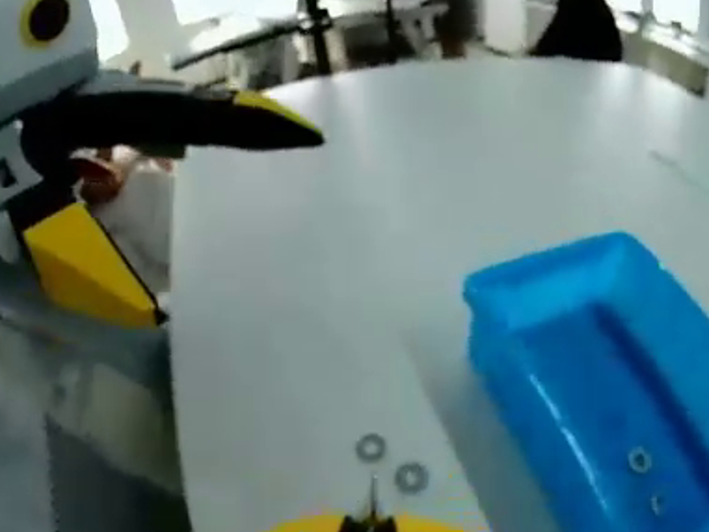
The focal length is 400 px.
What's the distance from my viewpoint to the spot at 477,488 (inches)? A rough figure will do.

It's 6 in away.

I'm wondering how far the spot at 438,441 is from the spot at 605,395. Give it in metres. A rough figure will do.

My estimate is 0.10 m.

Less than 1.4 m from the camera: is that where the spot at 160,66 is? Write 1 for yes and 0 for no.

0

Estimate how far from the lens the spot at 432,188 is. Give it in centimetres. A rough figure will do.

That's 34 cm.

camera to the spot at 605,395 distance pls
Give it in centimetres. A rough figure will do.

Depth: 18 cm.

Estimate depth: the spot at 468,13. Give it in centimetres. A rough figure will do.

Looks like 201 cm.

